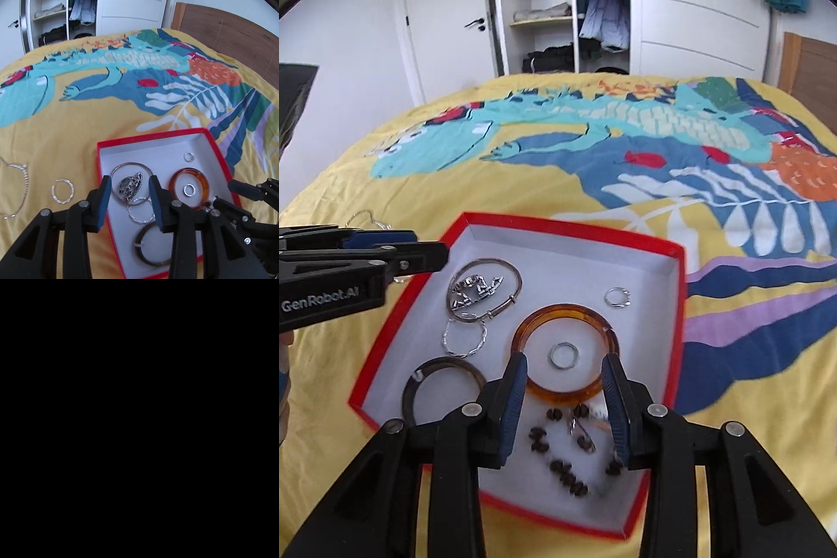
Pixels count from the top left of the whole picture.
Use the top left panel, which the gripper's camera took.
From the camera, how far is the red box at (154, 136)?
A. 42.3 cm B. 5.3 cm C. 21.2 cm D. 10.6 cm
C. 21.2 cm

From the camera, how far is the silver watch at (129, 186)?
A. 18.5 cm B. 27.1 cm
A. 18.5 cm

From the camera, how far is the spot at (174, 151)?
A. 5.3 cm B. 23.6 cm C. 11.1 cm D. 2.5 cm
B. 23.6 cm

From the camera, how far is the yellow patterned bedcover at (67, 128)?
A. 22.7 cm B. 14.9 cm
A. 22.7 cm

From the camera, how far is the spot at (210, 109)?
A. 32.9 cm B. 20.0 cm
A. 32.9 cm

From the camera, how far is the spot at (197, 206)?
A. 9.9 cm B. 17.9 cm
B. 17.9 cm

